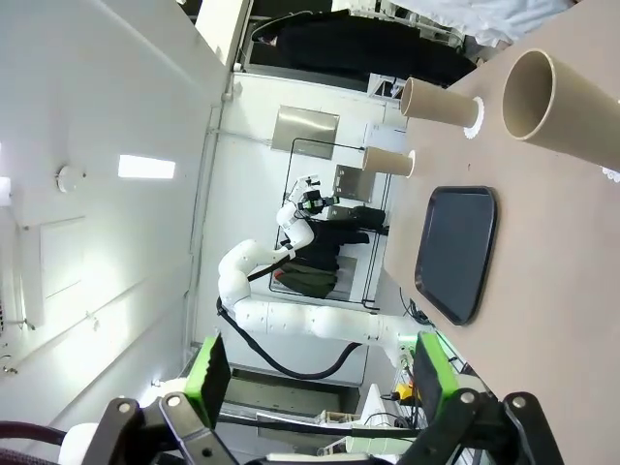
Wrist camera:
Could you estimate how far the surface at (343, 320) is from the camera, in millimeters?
About 1098 mm.

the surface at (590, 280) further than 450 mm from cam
No.

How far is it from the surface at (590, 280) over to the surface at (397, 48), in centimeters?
About 233.5 cm.

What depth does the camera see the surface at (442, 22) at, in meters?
About 0.840 m.

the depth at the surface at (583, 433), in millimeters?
About 252 mm.

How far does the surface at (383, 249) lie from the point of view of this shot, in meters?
About 4.401 m.

